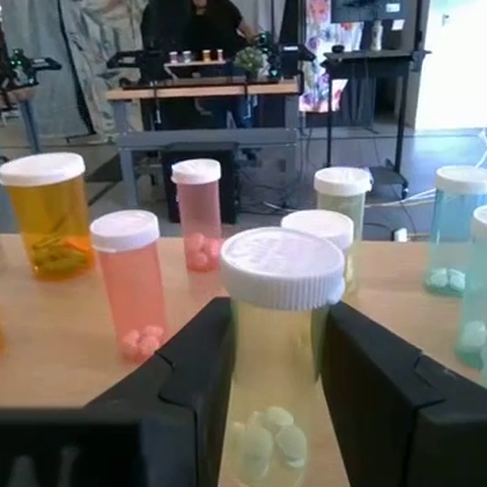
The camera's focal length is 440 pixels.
The longest side of the pink bottle at (195, 177) is approximately 65 millimetres.
The span of the pink bottle at (195, 177) from edge to edge is 23 millimetres.
